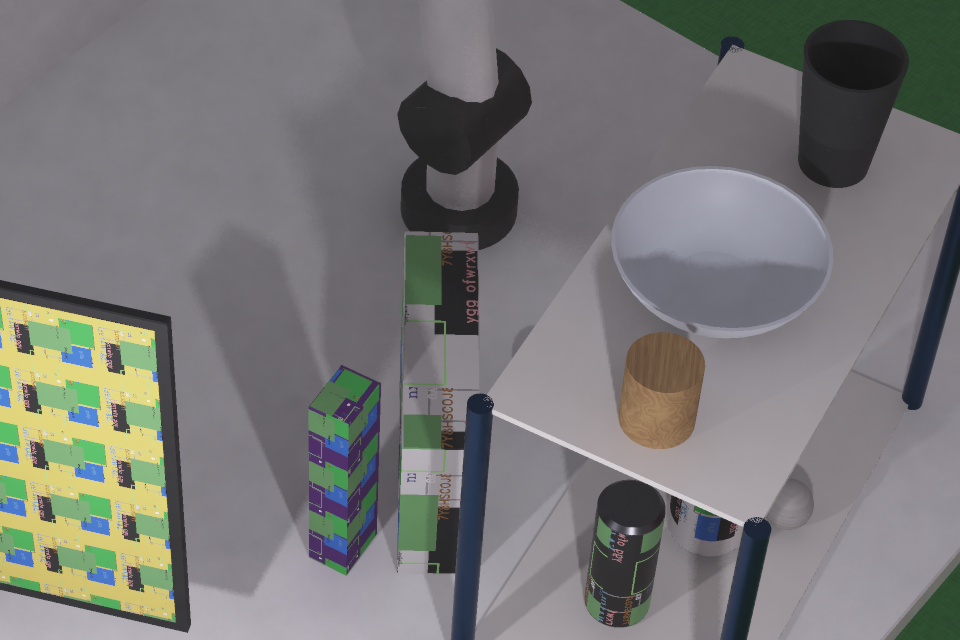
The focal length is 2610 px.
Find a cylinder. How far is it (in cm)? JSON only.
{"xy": [661, 390], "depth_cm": 176.8}
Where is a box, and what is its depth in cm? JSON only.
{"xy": [435, 393], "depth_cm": 203.3}
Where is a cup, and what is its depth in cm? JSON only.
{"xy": [847, 98], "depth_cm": 189.9}
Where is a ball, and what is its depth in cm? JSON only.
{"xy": [792, 506], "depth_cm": 213.3}
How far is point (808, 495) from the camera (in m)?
2.142
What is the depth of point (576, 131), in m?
2.463
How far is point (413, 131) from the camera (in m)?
2.279
